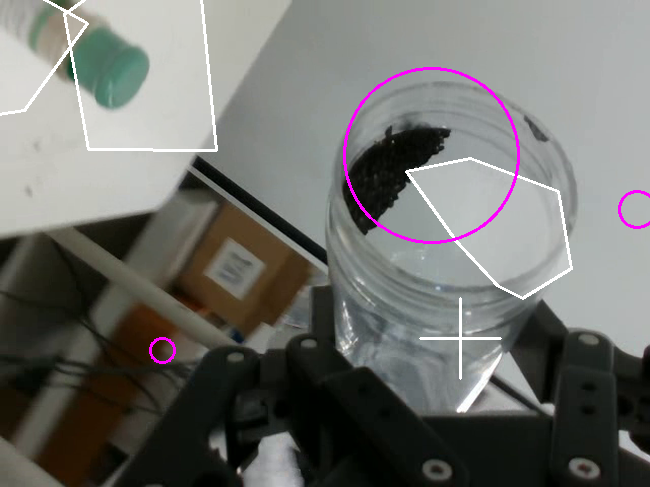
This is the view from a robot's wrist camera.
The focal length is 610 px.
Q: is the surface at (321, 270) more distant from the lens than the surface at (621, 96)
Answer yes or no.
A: Yes
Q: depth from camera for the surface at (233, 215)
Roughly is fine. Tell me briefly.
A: 1.3 meters or so.
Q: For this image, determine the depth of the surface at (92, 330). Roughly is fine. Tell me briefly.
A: 1.2 meters or so.
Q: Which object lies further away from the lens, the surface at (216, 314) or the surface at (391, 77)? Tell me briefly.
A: Probably the surface at (216, 314).
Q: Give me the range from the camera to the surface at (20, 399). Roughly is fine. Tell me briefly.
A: Somewhere near 1.6 meters.
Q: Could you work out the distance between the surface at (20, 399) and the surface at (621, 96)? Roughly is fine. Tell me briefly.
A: About 1.5 meters.
